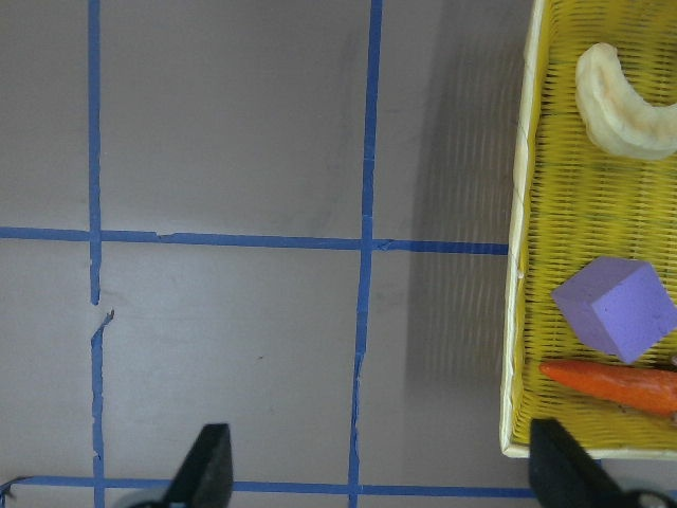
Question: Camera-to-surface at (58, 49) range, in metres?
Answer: 0.422m

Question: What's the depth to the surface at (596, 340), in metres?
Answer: 0.415m

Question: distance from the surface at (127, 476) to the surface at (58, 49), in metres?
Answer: 0.397m

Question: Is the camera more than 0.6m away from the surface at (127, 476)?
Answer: no

